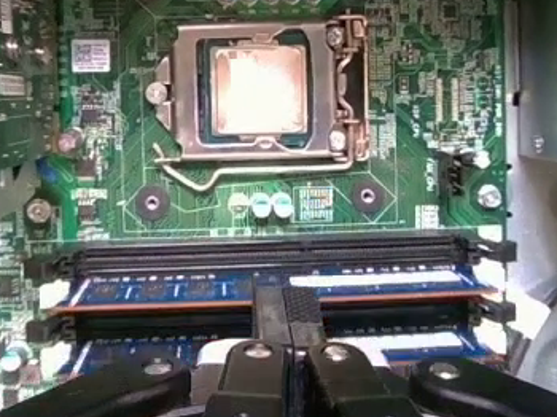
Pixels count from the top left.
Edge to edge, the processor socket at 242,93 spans 5 cm.
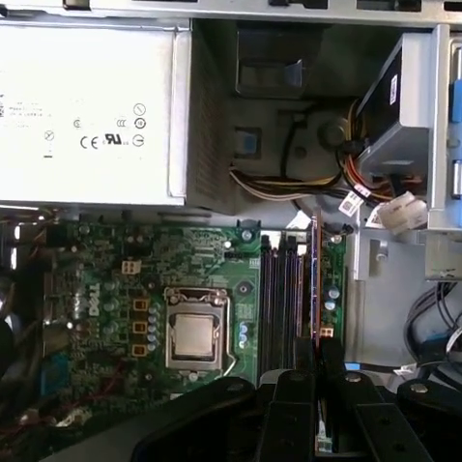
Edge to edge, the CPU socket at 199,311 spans 5 cm.
